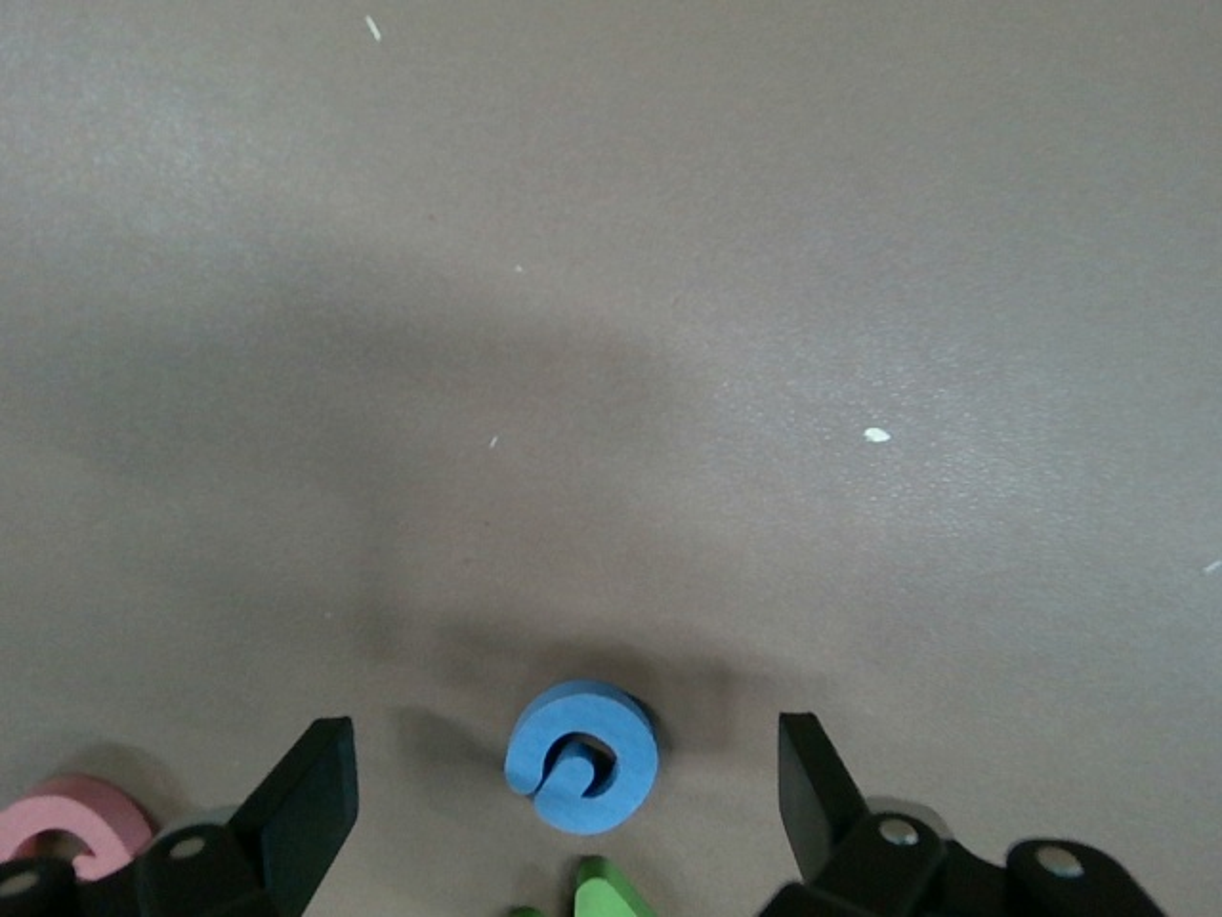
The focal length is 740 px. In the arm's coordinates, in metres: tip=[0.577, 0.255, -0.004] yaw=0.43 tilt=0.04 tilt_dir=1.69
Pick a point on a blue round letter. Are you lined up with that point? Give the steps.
Blue round letter: pixel (581, 759)
Where the gripper would land: (566, 730)
Error right in the picture: about 0.003 m
Error up in the picture: about -0.003 m
Picture right, in the arm's axes = (cos(yaw), sin(yaw)) = (cos(0.43), sin(0.43)) = (0.909, 0.417)
Picture up, in the arm's axes = (-sin(yaw), cos(yaw)) = (-0.417, 0.909)
Move = error right * picture right + error up * picture up = 0.003 * (0.909, 0.417) + (-0.003) * (-0.417, 0.909) = (0.004, -0.001) m
New position = tip + move = (0.577, 0.255) + (0.004, -0.001) = (0.581, 0.254) m
Length of the move = sqrt(0.004^2 + (-0.001)^2) = 0.004 m
Lined up (within 0.02 m)? 0.004 < 0.02, so yes
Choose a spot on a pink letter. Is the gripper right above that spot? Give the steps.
Pink letter: pixel (83, 820)
Where the gripper would land: (566, 730)
Error right in the picture: about -0.102 m
Error up in the picture: about -0.014 m
Picture right, in the arm's axes = (cos(yaw), sin(yaw)) = (cos(0.43), sin(0.43)) = (0.909, 0.417)
Picture up, in the arm's axes = (-sin(yaw), cos(yaw)) = (-0.417, 0.909)
Move = error right * picture right + error up * picture up = -0.102 * (0.909, 0.417) + (-0.014) * (-0.417, 0.909) = (-0.087, -0.055) m
New position = tip + move = (0.577, 0.255) + (-0.087, -0.055) = (0.490, 0.200) m
Length of the move = sqrt((-0.087)^2 + (-0.055)^2) = 0.103 m
Lined up (within 0.02 m)? 0.103 >= 0.02, so no
